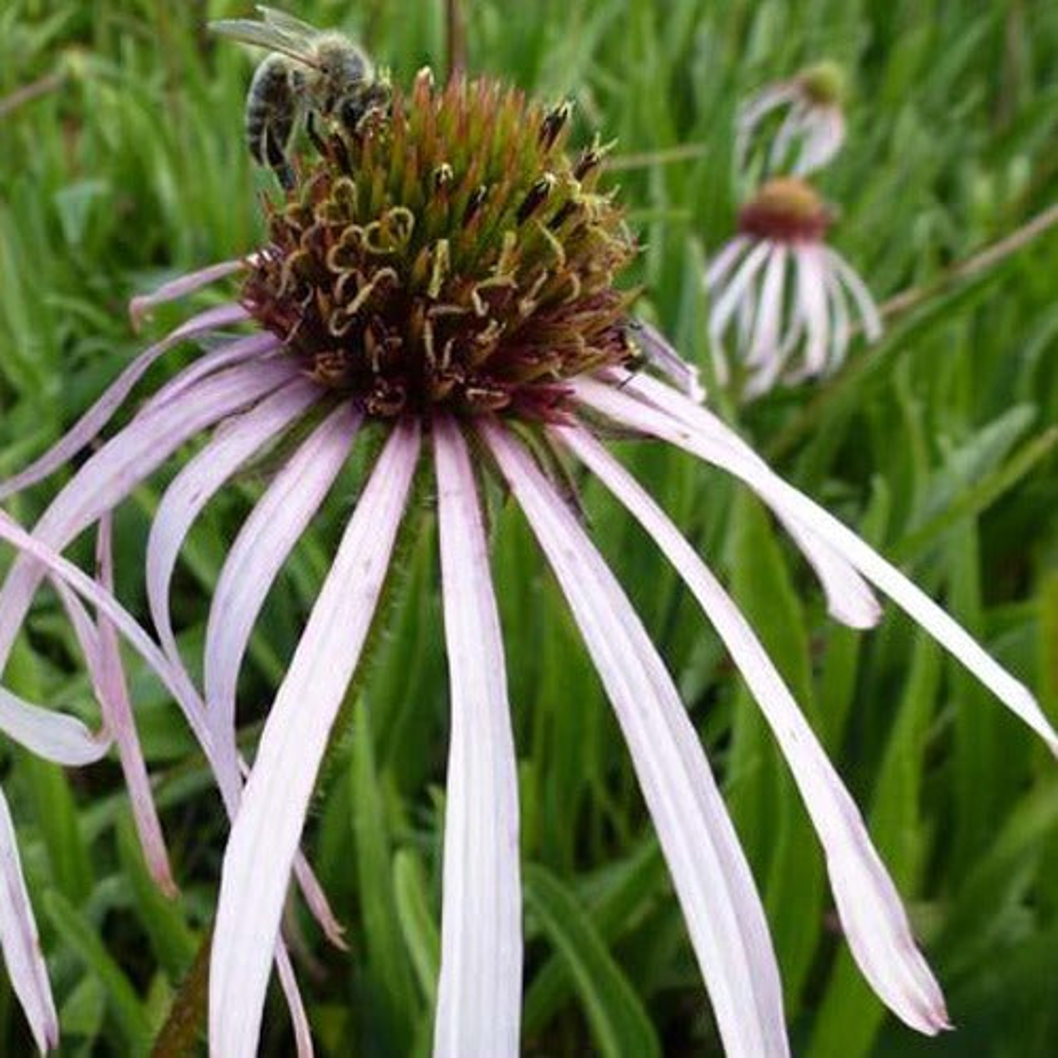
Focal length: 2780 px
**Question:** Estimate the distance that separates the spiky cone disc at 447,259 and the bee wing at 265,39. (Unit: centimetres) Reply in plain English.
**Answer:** A string stretched from the spiky cone disc at 447,259 to the bee wing at 265,39 would measure 2.6cm.

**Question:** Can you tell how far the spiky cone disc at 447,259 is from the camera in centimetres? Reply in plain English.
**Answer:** The camera is separated from the spiky cone disc at 447,259 by 24.8cm.

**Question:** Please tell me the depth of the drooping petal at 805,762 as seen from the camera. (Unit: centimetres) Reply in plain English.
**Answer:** From the lens, the drooping petal at 805,762 is about 21.4cm away.

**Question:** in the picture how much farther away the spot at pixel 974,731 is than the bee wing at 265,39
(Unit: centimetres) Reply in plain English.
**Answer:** In this image, the spot at pixel 974,731 is behind the bee wing at 265,39 by roughly 10.7cm.

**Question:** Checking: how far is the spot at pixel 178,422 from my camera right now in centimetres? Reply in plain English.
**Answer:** The spot at pixel 178,422 sits 23.3cm from the camera.

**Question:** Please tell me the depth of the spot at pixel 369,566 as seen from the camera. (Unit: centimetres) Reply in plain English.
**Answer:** The z-distance from the camera to the spot at pixel 369,566 is 22.0cm.

